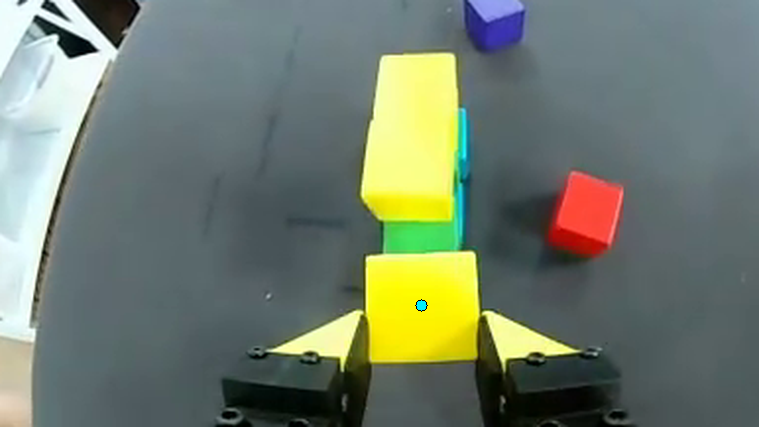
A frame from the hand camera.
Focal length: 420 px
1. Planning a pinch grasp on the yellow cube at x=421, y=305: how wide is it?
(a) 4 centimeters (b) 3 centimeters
b
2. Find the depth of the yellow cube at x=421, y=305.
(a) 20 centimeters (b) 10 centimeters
b
